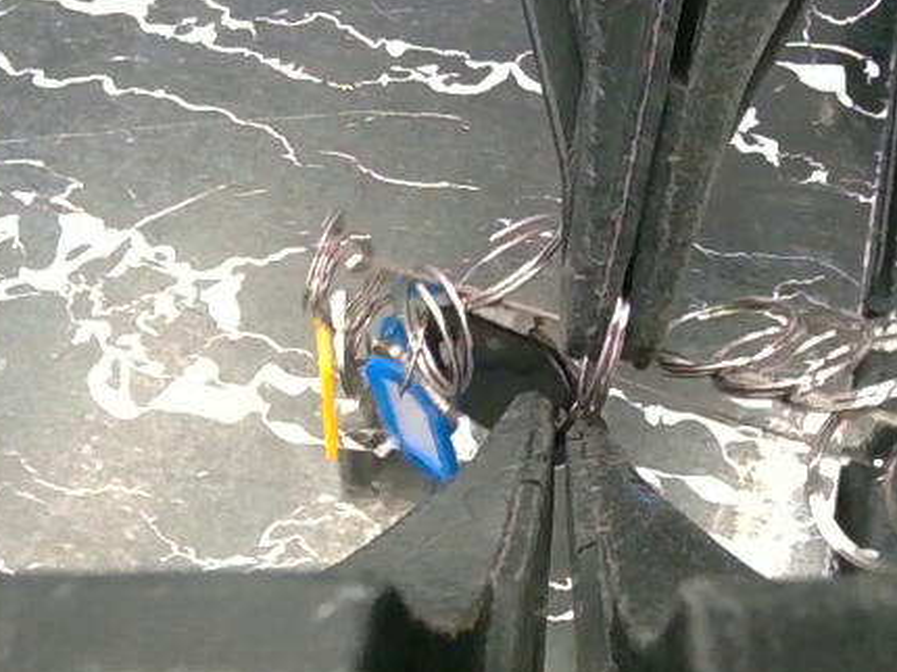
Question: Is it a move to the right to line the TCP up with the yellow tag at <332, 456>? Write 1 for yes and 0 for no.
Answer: 0

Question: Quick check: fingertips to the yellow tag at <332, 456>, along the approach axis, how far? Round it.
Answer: 5 cm

